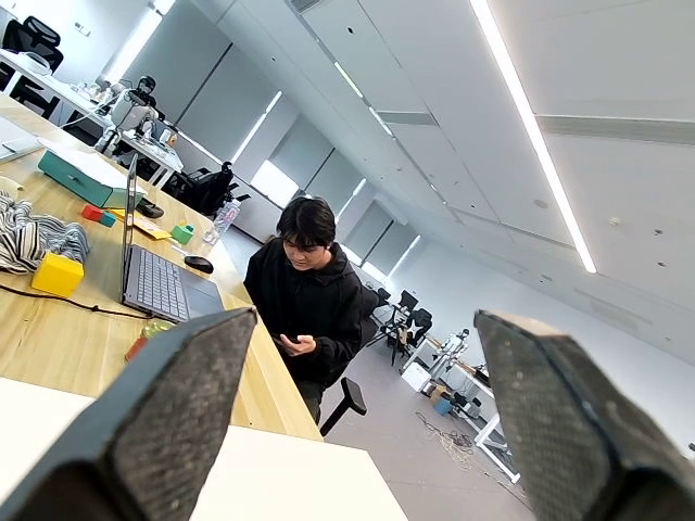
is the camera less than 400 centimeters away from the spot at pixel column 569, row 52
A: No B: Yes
B
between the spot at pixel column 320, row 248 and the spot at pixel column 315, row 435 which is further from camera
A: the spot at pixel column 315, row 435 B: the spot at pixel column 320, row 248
B
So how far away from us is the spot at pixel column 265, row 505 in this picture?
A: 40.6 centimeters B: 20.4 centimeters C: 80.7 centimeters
A
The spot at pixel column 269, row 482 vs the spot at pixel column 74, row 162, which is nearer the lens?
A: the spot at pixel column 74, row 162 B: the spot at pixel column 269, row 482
B
